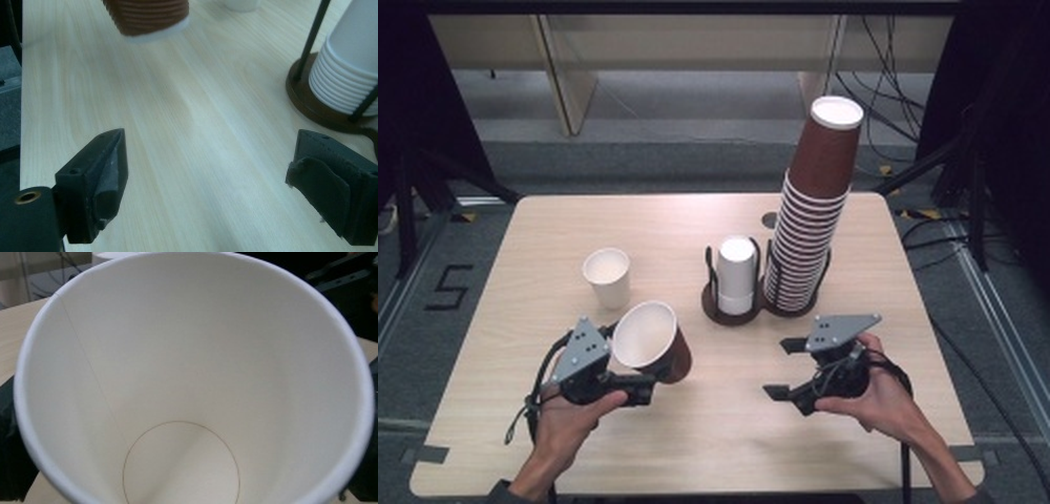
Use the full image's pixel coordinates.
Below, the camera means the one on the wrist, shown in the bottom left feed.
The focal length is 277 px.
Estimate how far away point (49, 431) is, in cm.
6.5
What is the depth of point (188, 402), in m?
0.138
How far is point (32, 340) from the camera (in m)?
0.072
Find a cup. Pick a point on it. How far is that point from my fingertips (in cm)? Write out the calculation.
Where the fingertips would meet: at (175, 366), depth ≈ 11.2 cm
Cup: at (192, 370), depth ≈ 12.3 cm
Ahead = object depth − fingertip depth = 12.3 − 11.2 = 1.1 cm
Right of the fingertips ≈ 0.8 cm
Down from the fingertips ≈ 0.2 cm
Distance = √(ahead² + right² + down²) = √(1.1² + 0.8² + 0.2²) = 1.4 cm
